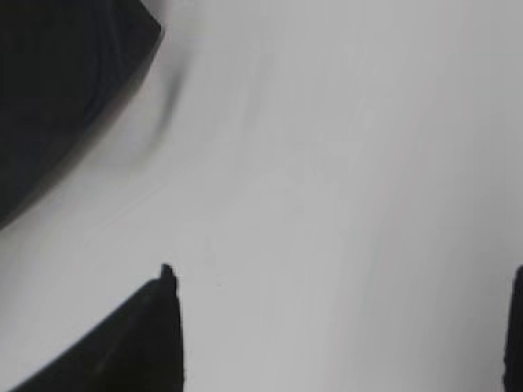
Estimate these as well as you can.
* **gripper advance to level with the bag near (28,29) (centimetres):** 33.3
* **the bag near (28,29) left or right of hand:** left
